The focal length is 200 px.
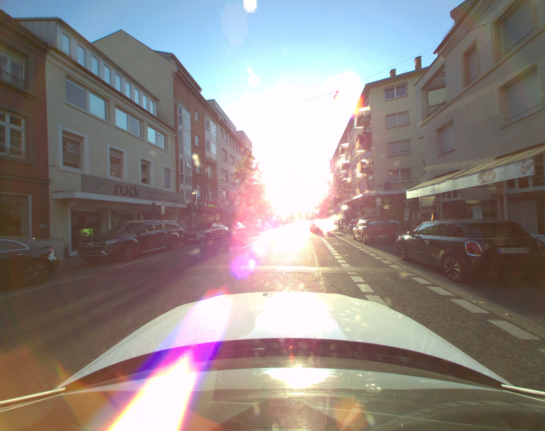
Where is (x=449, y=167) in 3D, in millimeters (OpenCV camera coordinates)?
(9616, -2585, 11337)

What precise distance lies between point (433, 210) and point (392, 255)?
22.3ft

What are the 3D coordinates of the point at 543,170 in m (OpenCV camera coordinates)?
(9.26, -1.51, 7.08)

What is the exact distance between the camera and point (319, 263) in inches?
291

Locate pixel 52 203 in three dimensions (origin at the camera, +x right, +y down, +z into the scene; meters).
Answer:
(-10.67, -0.49, 9.70)

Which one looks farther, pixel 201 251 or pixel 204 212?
pixel 204 212

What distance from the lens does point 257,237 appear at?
1901 centimetres

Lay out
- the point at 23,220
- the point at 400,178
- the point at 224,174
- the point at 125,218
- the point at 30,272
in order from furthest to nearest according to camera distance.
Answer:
the point at 224,174 > the point at 400,178 > the point at 125,218 > the point at 23,220 > the point at 30,272

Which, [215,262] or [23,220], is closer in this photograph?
[215,262]

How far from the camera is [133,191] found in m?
12.9

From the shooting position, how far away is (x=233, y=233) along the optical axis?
20887mm

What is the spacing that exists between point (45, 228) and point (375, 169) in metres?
26.5

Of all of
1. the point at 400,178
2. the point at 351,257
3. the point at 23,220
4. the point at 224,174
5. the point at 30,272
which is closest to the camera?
the point at 30,272

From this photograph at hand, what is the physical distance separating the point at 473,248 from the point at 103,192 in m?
15.2

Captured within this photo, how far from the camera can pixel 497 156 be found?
849 cm

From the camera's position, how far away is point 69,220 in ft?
34.0

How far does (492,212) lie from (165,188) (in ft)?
70.0

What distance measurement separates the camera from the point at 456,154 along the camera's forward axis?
1076 cm

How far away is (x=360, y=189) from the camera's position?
96.6ft

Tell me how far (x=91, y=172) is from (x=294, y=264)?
1267 centimetres

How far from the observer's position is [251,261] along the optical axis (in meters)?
7.99

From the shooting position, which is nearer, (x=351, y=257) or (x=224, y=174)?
(x=351, y=257)

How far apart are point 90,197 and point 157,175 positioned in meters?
6.99
